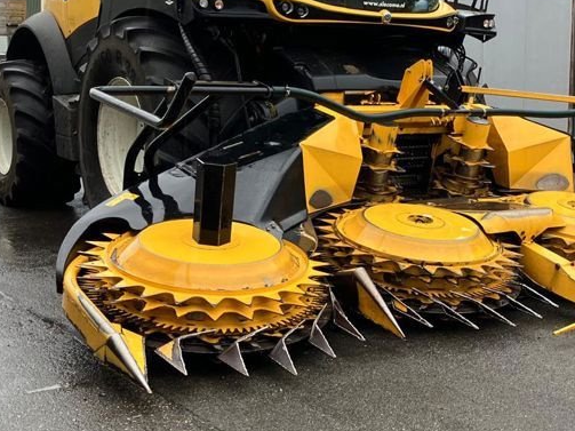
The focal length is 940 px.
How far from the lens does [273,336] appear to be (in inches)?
150

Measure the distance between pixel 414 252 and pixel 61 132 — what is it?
4166mm

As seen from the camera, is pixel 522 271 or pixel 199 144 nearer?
pixel 522 271

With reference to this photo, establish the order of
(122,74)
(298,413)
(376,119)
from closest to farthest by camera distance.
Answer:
(298,413), (376,119), (122,74)

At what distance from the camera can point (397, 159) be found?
557cm

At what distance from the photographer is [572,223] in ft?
16.0

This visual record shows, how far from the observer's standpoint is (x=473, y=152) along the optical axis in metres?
5.46

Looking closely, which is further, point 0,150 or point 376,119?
point 0,150

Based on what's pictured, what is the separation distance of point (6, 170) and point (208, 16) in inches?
156

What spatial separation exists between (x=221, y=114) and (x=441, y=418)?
290 centimetres

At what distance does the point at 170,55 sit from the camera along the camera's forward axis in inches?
234

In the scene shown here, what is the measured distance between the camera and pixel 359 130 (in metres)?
5.04

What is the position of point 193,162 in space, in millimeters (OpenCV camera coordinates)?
(-465, -264, 4789)

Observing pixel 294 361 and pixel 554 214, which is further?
pixel 554 214

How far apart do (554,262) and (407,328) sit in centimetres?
83

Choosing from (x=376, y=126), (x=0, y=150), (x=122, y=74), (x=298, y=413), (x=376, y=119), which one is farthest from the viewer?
(x=0, y=150)

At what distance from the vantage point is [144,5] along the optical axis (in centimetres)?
683

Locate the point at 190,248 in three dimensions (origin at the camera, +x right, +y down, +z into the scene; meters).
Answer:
(-0.40, 0.14, 3.94)

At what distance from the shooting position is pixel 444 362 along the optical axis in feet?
13.4

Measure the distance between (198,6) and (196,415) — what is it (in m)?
2.91

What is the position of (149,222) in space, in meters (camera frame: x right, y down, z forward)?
(-0.62, 0.03, 4.31)

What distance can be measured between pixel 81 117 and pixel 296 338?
11.5 ft

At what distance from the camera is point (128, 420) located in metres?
3.56
